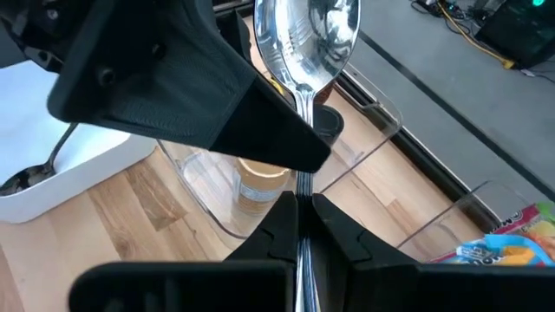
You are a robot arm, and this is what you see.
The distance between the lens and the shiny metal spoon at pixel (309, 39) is 10.5 cm.
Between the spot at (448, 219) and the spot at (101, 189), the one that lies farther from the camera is the spot at (448, 219).
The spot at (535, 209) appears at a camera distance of 27.4 cm.
